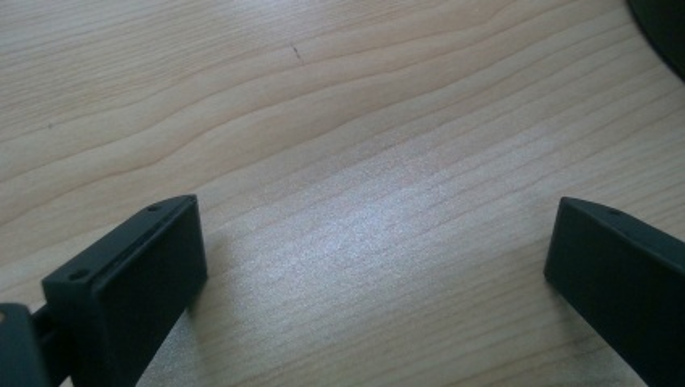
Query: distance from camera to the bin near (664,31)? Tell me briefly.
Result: The camera is 13.2 centimeters from the bin near (664,31).
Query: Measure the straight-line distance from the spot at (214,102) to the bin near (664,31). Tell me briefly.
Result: The distance is about 17.0 centimeters.
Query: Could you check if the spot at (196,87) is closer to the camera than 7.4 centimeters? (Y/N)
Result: N
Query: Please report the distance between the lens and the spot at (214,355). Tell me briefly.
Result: I'd estimate 9.4 centimeters.
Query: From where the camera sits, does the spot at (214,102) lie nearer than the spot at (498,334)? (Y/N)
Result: N
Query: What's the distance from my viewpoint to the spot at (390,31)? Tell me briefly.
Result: The spot at (390,31) sits about 14.0 centimeters away.
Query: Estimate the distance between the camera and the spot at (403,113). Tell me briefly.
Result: 12.4 centimeters, roughly.
